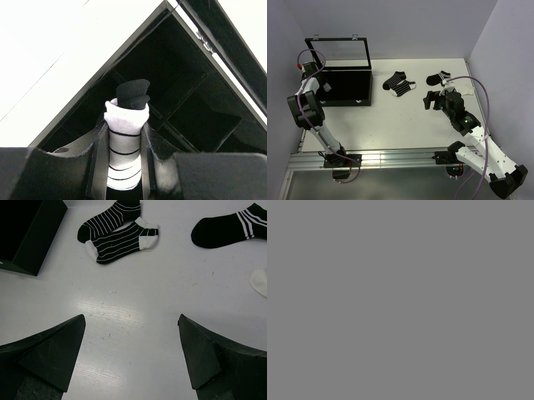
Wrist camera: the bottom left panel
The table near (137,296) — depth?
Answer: Around 383 millimetres.
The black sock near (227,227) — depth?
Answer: Around 386 millimetres.
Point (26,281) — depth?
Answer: Around 455 millimetres.
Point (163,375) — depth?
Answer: Around 324 millimetres.
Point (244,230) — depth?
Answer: Around 375 millimetres.
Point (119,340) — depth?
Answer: Around 361 millimetres.
